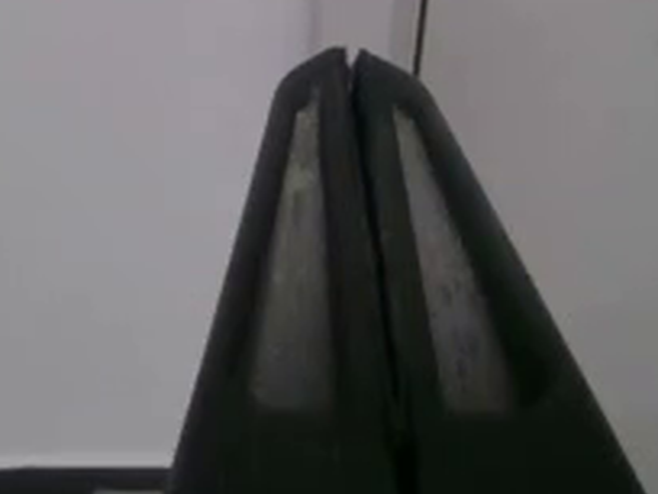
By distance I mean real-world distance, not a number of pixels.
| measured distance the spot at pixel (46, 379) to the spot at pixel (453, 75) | 67.3 cm |
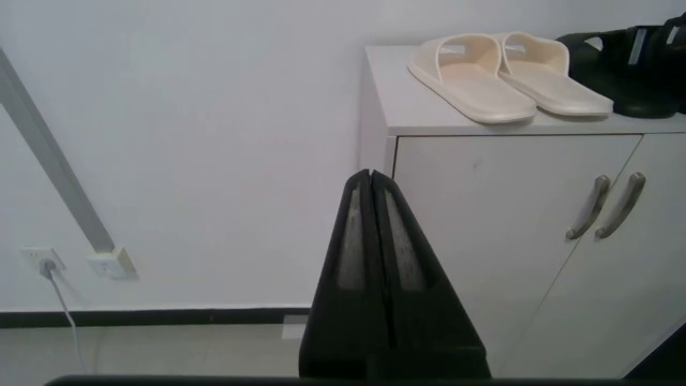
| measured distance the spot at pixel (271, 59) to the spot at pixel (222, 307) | 73.3 cm |
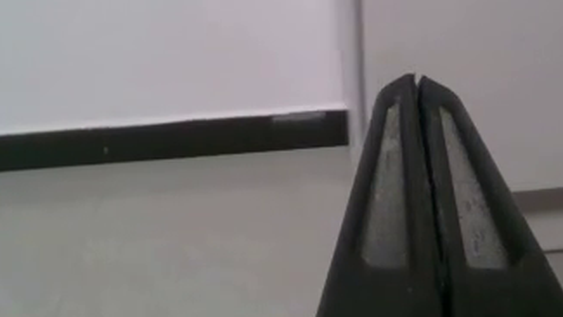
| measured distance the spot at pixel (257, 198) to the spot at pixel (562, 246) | 48.9 cm |
